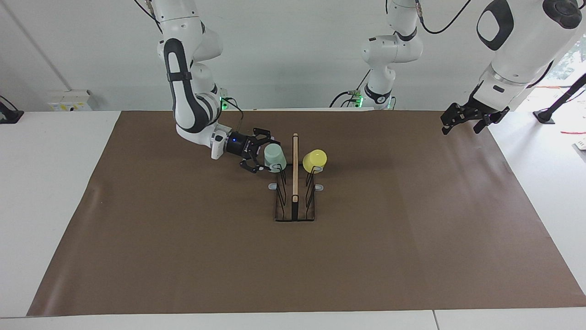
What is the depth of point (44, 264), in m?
0.845
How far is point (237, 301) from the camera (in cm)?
79.7
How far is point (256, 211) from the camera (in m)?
0.963
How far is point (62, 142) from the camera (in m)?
1.116
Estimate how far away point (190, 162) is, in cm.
107.5
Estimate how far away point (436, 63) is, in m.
1.818
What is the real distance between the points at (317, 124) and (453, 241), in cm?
65.9
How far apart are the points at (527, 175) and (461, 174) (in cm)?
25.6
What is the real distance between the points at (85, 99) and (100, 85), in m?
0.150
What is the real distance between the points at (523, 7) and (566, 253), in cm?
82.3
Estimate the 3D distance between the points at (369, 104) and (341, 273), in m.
0.816
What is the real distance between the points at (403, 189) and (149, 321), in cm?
89.9
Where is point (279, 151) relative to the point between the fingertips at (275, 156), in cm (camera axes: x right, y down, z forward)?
1.4, -1.7, -3.3
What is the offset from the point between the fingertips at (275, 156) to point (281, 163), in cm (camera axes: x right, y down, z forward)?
2.1, 2.3, -2.5
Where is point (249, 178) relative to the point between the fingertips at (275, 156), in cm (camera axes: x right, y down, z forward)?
-10.4, 7.9, 8.7
